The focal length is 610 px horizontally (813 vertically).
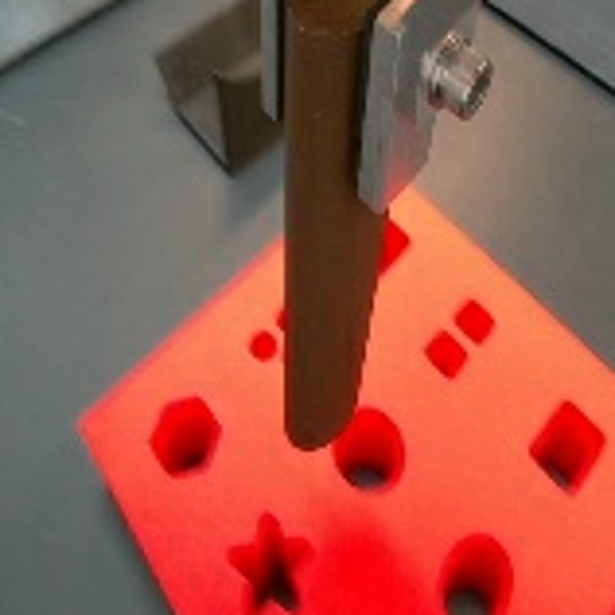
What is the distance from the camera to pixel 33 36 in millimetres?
555

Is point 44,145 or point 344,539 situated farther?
point 44,145

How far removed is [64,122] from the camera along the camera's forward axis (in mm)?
512

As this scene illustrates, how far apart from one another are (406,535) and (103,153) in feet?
1.12

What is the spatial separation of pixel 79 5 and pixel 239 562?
0.45 meters

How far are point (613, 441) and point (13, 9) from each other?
0.55m

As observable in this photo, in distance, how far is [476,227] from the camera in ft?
1.45

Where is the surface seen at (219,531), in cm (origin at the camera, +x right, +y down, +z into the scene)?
(-4.2, 7.9, 29.5)

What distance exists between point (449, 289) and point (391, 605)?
0.14 meters

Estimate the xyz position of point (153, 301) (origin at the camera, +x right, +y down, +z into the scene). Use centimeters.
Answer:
(-10.6, -0.3, 42.1)

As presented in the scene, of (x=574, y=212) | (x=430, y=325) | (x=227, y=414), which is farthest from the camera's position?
(x=574, y=212)

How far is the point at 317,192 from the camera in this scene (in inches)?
5.74

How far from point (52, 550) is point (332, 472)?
164mm

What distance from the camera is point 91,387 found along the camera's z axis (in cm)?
39.2

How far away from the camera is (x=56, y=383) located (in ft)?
1.29

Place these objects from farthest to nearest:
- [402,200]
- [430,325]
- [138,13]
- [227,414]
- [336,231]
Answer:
[138,13] → [402,200] → [430,325] → [227,414] → [336,231]

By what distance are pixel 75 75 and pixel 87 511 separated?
1.048 feet

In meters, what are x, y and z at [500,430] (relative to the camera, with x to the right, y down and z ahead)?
(0.098, 0.046, 0.314)

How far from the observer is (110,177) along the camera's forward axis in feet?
1.57

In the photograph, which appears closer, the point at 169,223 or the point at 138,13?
the point at 169,223

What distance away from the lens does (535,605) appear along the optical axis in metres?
0.28

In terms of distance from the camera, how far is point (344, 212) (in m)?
0.15

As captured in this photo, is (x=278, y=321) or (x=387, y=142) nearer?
(x=387, y=142)
